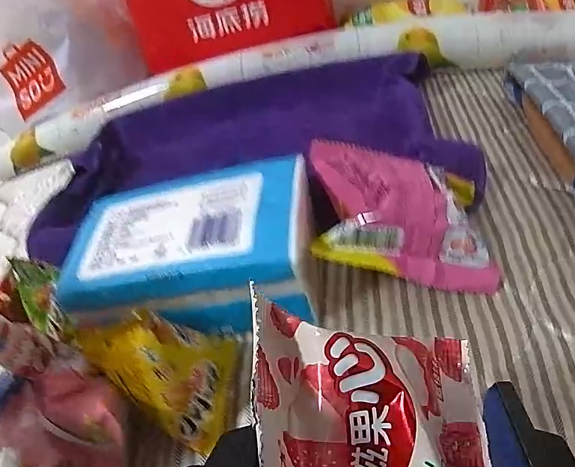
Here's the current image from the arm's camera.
**Guess how far the surface at <30, 75> is from the lens. Answer in cm. Number only.**
50.7

**Could you tell me how far apart the surface at <390, 243> and the surface at <476, 250> really are? Answer in cm. Number only.**
4.8

**Tell me how far into the scene the surface at <271, 187> sits, measured from the camera. Answer in cm. Number only.**
26.1

**Can you tell how far the surface at <71, 243> is from the camera? Answer in cm. Number only.**
34.0

**Distance of the surface at <271, 187> relative to the surface at <30, 75>? Answer in cm. Number only.**
45.3

**Depth reading at the surface at <308, 28>? Answer in cm. Number only.**
48.5

**Where along the depth axis is the surface at <366, 321>, counting from the camera? Answer in cm. Number only.**
24.7

**Along the viewing direction, how far away is the surface at <390, 243>? Answer in cm. Number only.**
23.7

